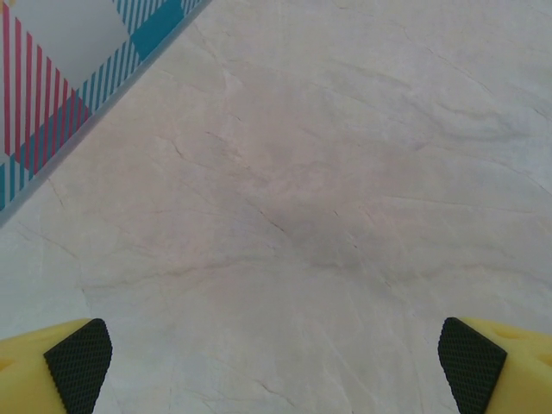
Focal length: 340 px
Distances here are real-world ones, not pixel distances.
Distance (the spot at pixel 492,339, the spot at pixel 533,166) ... 239 millimeters.
the spot at pixel 492,339 distance from viewpoint ... 73 millimeters.
the spot at pixel 280,147 distance from viewpoint ... 275 millimeters.
